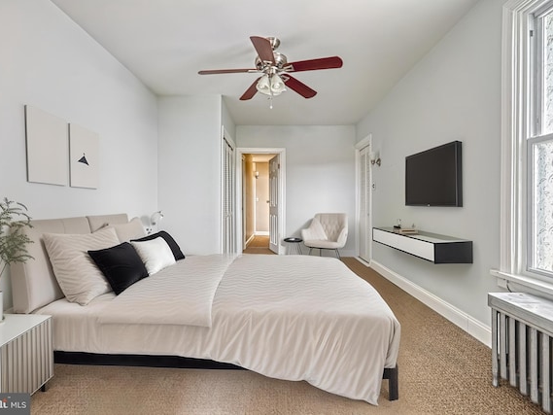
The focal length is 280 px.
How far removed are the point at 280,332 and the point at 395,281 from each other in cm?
263

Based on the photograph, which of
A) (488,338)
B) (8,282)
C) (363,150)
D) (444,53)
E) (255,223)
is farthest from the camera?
(255,223)

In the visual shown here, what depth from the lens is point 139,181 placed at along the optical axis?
11.1 ft

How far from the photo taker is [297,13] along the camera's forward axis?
85.6 inches

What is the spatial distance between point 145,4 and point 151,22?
0.72 feet

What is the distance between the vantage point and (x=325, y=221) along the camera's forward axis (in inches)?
209

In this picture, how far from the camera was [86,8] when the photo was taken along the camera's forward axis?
2.11 meters

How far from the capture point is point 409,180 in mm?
3206

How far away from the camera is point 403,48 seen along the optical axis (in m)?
2.73

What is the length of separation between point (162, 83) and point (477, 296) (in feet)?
12.8

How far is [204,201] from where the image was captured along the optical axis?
3866 millimetres

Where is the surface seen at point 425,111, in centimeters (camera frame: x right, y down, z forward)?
(155, -100, 296)

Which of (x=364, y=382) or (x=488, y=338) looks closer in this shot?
(x=364, y=382)

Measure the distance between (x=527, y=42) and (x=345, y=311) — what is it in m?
2.03

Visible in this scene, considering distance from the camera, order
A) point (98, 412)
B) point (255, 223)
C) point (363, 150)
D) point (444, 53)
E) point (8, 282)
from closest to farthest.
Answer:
point (98, 412), point (8, 282), point (444, 53), point (363, 150), point (255, 223)

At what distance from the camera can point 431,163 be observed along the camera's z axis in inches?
110

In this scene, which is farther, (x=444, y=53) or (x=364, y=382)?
(x=444, y=53)

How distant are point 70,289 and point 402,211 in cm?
338

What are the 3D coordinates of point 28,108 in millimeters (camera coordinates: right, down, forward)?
(-1629, -651, 1837)

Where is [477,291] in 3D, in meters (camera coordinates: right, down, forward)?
(1.56, 0.65, 2.20)

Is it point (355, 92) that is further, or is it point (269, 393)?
point (355, 92)

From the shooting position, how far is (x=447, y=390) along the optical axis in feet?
5.35

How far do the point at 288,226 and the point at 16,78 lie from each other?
433cm
